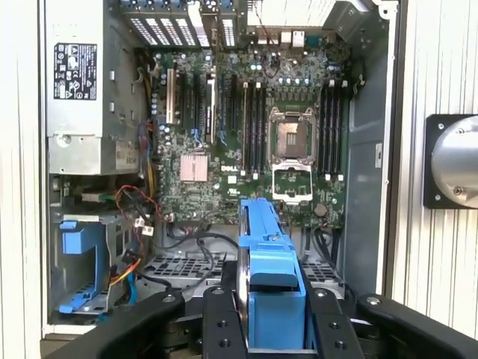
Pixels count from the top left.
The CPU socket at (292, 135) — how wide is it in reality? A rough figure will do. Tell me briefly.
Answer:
I'd put it at 3in.
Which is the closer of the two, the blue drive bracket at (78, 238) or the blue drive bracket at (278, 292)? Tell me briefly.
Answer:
The blue drive bracket at (278, 292) sits closer.
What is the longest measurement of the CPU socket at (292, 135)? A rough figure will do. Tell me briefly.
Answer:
close to 6in
